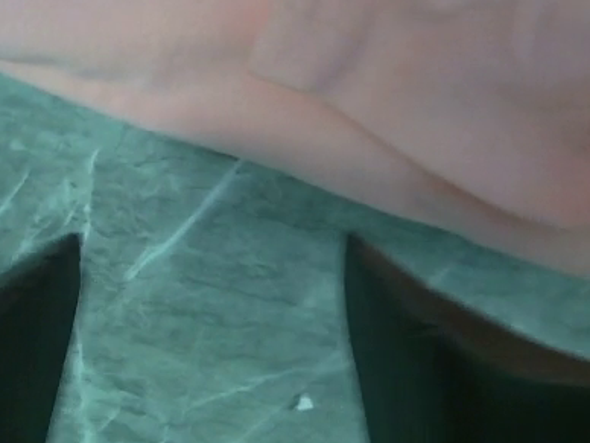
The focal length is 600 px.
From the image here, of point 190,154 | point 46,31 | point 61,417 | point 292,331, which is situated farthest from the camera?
point 61,417

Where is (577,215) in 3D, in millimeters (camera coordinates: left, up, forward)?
(-82, 2, 185)

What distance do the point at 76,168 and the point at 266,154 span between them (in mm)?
62

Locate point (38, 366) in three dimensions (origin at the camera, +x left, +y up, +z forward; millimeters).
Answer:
(49, -28, 112)

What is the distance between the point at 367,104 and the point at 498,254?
0.067 meters

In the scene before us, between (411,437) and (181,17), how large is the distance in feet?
0.406

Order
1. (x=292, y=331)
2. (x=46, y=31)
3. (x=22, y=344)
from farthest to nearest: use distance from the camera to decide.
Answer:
(x=292, y=331)
(x=46, y=31)
(x=22, y=344)

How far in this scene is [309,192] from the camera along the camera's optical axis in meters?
0.190

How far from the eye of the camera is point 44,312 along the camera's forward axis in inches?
4.52

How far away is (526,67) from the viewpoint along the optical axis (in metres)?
0.170

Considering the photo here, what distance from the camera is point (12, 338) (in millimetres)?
98

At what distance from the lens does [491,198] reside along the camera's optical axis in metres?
0.182

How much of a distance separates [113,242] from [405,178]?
0.099 meters

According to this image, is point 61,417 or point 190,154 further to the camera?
point 61,417

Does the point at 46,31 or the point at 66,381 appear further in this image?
the point at 66,381

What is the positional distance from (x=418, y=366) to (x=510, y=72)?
0.364 feet

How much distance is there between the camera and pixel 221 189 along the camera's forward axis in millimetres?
190

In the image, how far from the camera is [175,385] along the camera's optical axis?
231 millimetres

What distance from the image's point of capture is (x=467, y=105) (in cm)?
17.5

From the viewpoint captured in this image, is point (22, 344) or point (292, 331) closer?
point (22, 344)

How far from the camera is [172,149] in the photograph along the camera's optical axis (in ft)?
0.604

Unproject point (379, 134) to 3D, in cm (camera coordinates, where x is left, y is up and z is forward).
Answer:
(-2.4, 2.6, 17.7)

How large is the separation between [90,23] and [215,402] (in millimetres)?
147
